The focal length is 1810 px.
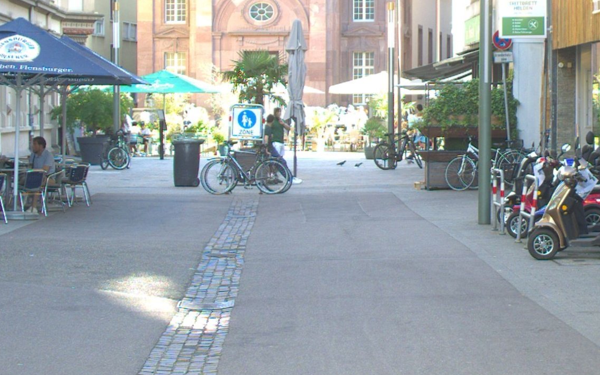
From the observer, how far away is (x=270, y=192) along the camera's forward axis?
121 feet

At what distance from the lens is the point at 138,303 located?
16.1 m

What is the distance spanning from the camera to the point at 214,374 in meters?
11.8

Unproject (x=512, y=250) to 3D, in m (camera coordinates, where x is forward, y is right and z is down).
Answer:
(21.26, 2.50, 0.73)

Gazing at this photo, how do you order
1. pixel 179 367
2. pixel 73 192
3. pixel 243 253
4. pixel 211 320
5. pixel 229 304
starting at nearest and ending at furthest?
pixel 179 367
pixel 211 320
pixel 229 304
pixel 243 253
pixel 73 192

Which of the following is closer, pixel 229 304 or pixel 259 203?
pixel 229 304

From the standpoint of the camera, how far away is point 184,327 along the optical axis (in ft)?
48.1

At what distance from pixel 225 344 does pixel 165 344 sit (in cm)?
51

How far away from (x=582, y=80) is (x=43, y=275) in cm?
1484

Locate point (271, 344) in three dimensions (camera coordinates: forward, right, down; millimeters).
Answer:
(13281, -204, 1138)

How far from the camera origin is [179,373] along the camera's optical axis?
38.6ft

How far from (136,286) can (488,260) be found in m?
4.26

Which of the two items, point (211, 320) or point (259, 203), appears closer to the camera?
point (211, 320)

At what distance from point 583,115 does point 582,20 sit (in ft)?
7.48

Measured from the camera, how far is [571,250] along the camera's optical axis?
779 inches

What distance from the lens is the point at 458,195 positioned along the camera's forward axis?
3428 cm

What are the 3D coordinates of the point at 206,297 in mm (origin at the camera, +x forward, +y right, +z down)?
(17040, -873, 1027)

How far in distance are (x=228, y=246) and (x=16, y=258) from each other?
2.97 meters

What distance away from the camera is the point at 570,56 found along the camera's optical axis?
3098 centimetres

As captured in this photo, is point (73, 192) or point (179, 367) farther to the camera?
point (73, 192)

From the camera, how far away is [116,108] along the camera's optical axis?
52.8 m

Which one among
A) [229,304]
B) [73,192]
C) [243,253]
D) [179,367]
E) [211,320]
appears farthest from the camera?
[73,192]

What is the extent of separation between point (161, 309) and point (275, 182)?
2090 cm
